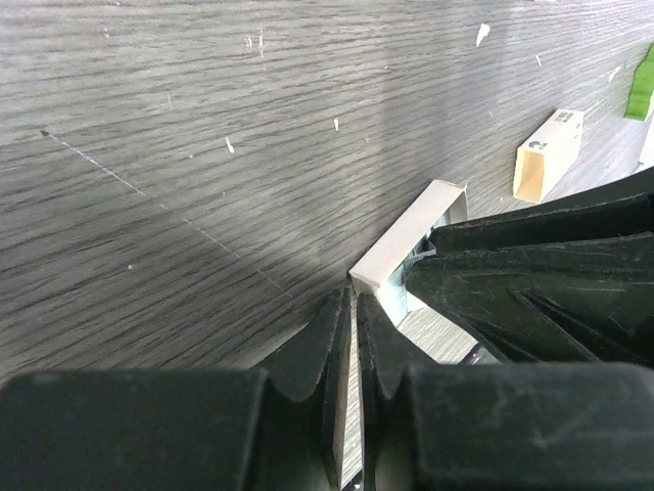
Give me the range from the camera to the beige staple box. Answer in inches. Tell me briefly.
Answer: It's 8.9 inches away.
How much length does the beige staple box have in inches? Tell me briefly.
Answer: I'd guess 2.5 inches.
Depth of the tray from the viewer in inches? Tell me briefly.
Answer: I'd say 6.2 inches.
